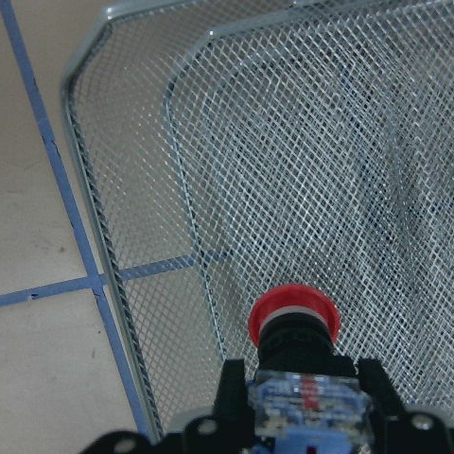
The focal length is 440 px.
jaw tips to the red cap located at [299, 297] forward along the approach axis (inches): 1.5
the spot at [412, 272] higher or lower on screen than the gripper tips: higher
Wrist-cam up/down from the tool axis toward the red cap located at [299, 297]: up
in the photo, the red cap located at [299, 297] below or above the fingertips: above
